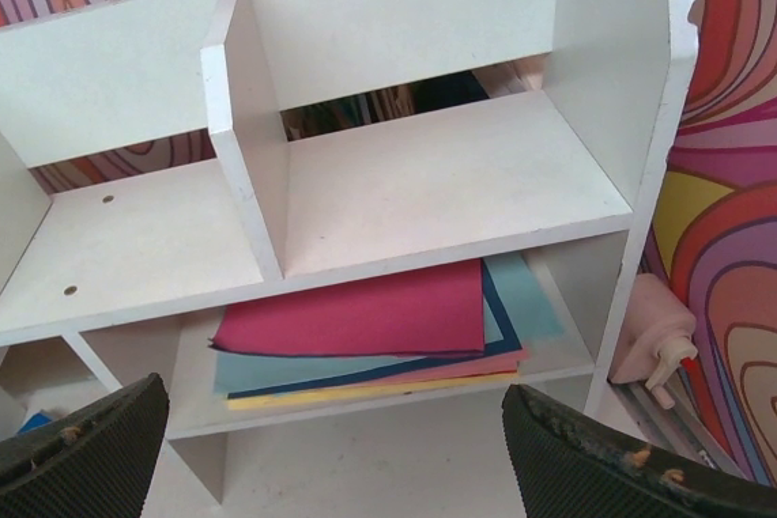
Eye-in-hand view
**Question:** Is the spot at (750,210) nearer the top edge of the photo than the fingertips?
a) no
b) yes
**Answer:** b) yes

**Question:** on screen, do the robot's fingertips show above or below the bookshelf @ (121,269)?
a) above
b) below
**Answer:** b) below

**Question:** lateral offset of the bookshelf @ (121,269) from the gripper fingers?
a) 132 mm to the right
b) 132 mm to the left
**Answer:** b) 132 mm to the left

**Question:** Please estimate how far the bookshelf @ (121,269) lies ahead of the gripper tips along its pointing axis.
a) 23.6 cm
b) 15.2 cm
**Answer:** b) 15.2 cm

